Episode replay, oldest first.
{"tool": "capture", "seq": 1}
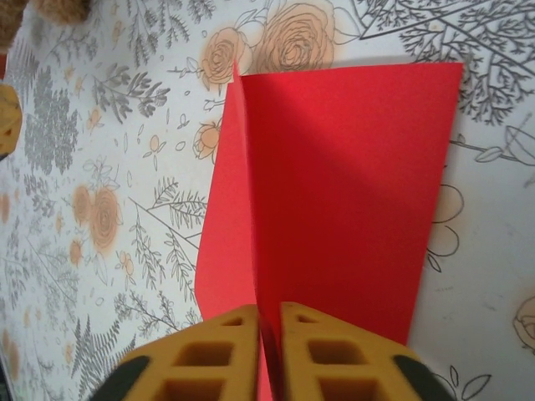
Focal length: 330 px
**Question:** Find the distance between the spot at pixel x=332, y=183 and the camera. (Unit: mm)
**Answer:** ~106 millimetres.

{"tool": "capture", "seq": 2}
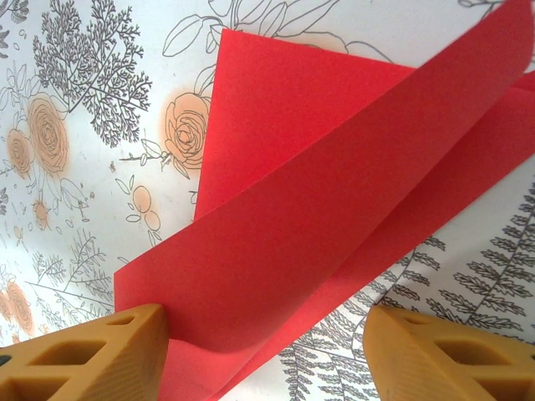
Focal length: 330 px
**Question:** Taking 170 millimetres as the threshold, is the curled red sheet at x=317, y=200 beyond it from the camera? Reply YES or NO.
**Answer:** NO.

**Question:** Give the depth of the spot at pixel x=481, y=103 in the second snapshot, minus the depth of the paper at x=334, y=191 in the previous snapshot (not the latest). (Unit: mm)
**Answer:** -45 millimetres.

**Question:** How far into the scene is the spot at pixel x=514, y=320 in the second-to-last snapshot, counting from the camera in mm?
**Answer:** ~80 millimetres.

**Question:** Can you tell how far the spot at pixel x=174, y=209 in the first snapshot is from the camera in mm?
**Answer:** ~174 millimetres.

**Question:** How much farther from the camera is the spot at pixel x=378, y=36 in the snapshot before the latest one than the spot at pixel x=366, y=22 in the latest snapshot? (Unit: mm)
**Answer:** 30 millimetres.

